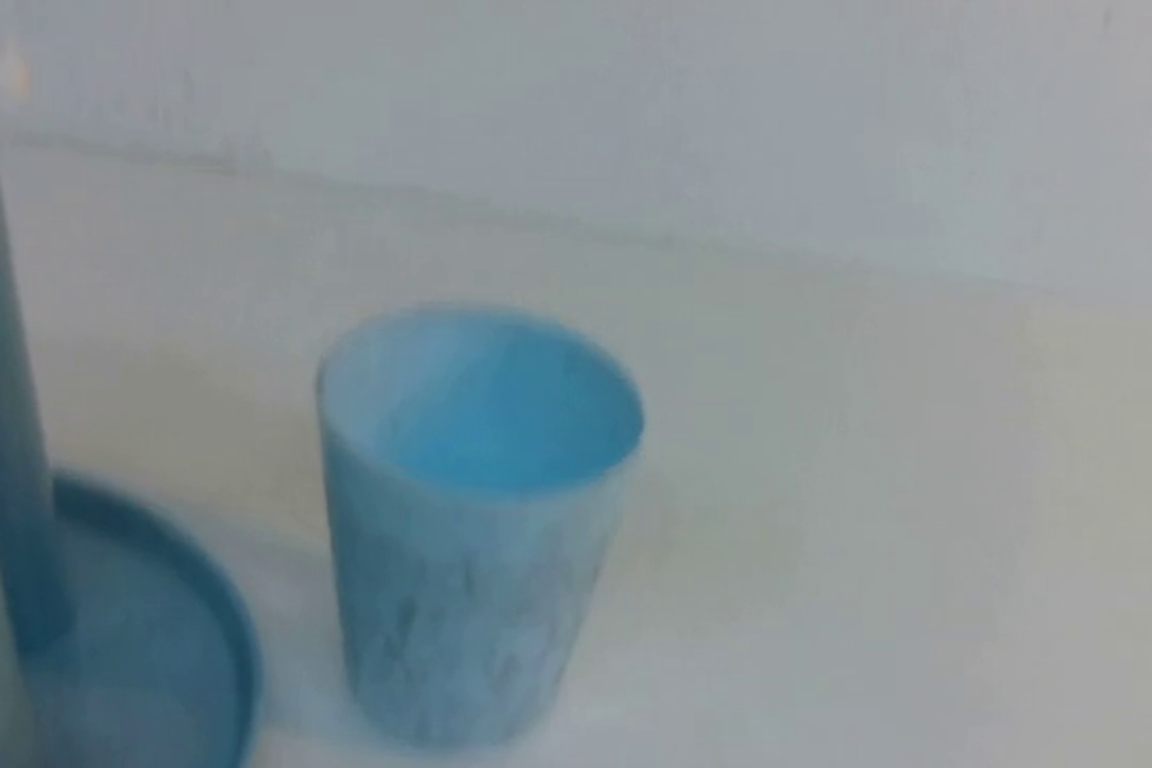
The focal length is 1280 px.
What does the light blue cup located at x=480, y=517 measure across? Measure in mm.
About 67 millimeters.
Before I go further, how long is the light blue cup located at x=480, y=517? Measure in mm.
About 112 millimeters.
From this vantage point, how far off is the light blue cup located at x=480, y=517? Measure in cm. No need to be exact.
About 27 centimeters.
